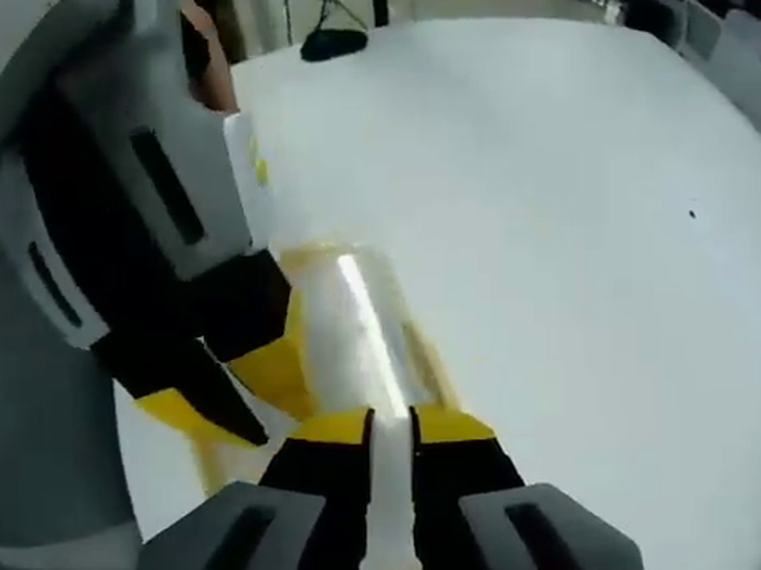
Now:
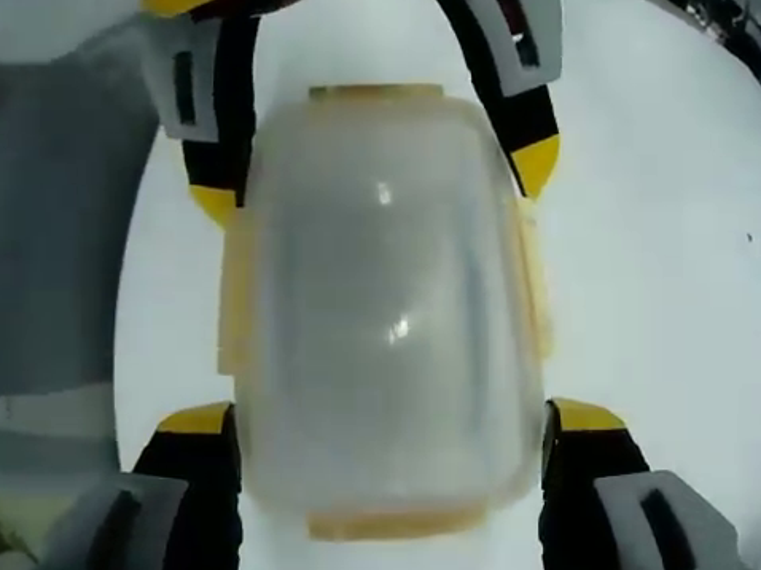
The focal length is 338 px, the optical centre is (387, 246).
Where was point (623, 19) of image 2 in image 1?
[508, 51]
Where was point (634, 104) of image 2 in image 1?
[532, 141]
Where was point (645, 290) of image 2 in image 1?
[582, 327]
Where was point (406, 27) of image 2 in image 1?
[297, 152]
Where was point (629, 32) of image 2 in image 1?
[517, 62]
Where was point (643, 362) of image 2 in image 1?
[600, 393]
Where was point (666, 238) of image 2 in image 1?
[594, 264]
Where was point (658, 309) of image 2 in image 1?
[602, 338]
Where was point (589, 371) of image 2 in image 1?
[541, 424]
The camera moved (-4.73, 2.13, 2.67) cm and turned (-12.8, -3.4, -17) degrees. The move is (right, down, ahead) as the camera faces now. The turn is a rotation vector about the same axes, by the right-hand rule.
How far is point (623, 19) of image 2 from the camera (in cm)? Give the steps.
In image 1: (508, 51)
Lens distortion: too large to triangulate
Depth ≈ 32.3 cm
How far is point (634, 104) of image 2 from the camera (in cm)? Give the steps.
In image 1: (532, 141)
Lens distortion: too large to triangulate
Depth ≈ 25.4 cm
